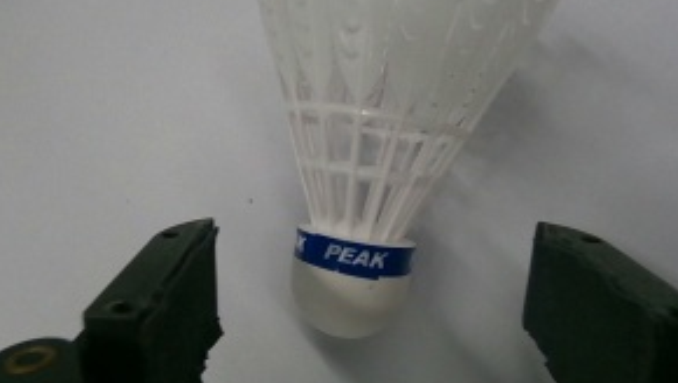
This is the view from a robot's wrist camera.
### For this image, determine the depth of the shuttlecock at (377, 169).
9.6 centimeters.

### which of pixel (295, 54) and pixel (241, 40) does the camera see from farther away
Pixel (241, 40).

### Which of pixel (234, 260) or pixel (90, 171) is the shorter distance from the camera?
Pixel (234, 260).

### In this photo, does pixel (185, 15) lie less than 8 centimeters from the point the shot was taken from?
No.

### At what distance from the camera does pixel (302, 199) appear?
13.2 centimeters.

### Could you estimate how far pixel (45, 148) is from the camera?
16.0 centimeters.

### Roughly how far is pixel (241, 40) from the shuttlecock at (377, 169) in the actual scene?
7.6 centimeters.

